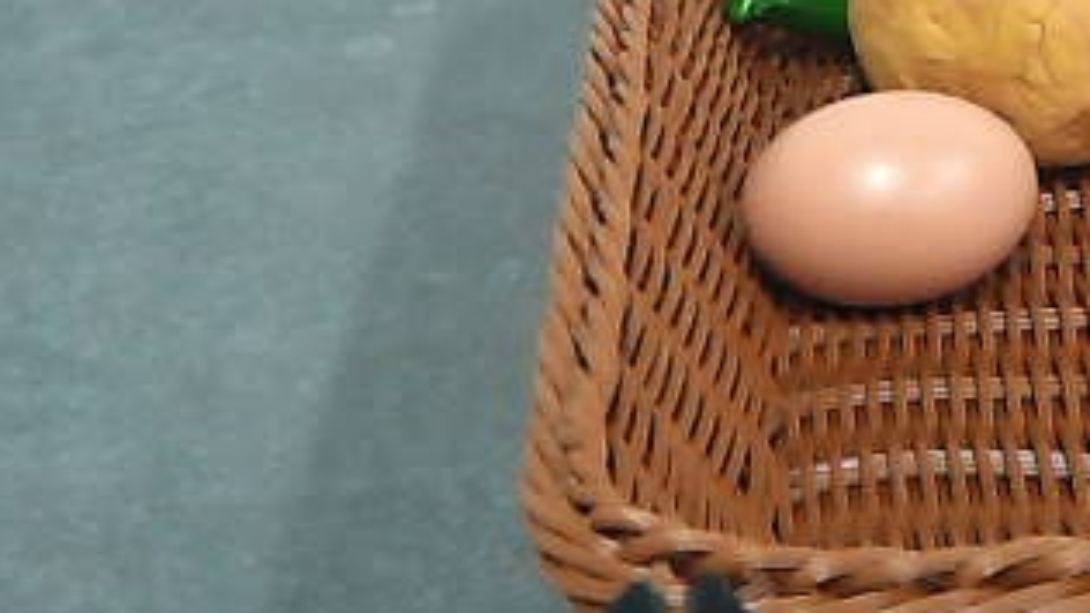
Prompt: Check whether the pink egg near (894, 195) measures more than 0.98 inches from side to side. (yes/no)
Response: Yes

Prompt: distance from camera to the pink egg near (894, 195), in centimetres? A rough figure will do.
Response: Depth: 30 centimetres.

